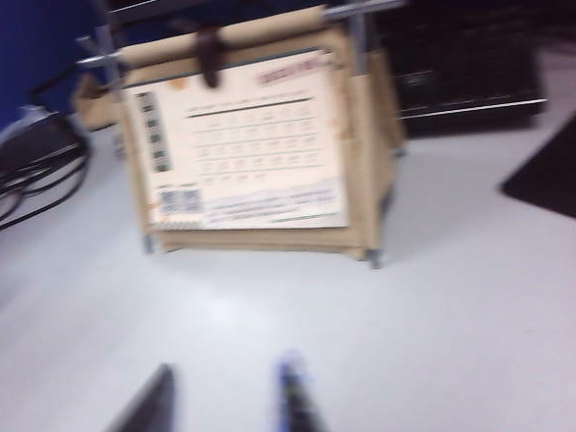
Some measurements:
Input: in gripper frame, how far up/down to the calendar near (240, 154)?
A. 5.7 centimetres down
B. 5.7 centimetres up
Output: A. 5.7 centimetres down
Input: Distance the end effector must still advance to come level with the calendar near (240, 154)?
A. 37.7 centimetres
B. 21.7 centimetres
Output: B. 21.7 centimetres
